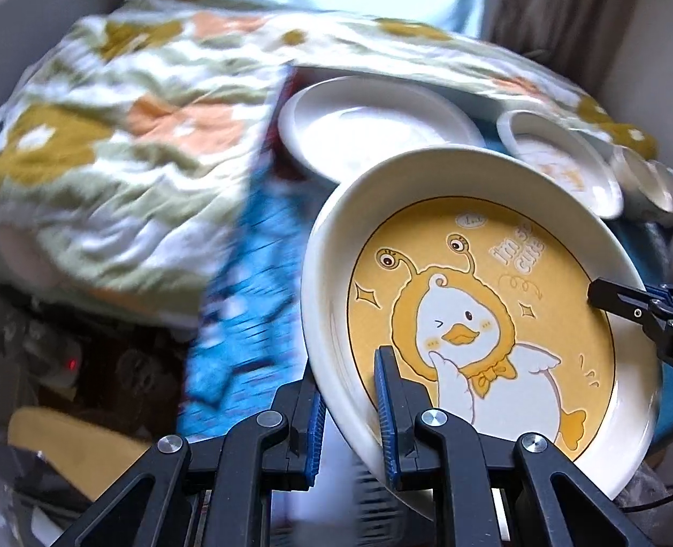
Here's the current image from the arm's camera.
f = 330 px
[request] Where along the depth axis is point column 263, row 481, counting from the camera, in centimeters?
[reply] 7 cm
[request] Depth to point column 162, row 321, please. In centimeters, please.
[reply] 48 cm
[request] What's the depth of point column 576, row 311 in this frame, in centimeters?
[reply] 16 cm
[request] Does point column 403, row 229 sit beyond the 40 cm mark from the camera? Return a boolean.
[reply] false
